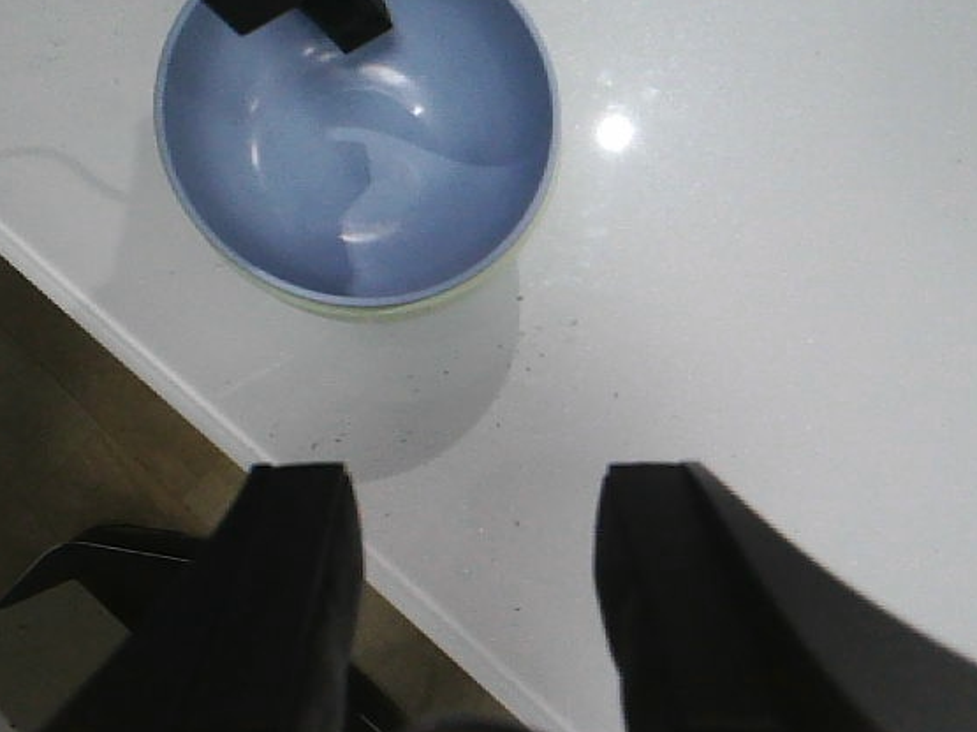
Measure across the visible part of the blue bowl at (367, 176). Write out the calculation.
Real size: about 13.5 cm
Edge pixels: (190, 214), (533, 32)
Apparent size = sqrt((533 - 190)^2 + (214 - 32)^2) = 388 px
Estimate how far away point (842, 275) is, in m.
0.35
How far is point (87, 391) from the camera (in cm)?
105.1
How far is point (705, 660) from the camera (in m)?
0.08
